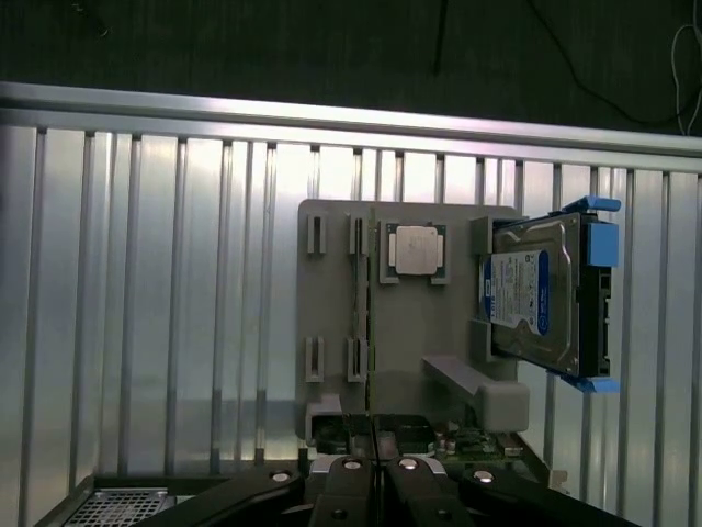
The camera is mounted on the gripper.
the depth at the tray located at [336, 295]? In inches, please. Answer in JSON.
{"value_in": 15.4}
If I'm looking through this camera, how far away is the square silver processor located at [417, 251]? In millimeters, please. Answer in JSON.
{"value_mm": 387}
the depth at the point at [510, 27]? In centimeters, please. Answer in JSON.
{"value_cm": 134.6}
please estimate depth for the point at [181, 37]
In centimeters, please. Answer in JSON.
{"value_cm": 121.0}
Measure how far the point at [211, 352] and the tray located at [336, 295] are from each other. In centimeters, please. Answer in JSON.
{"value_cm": 12.3}
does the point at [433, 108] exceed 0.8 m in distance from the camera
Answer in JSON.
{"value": true}
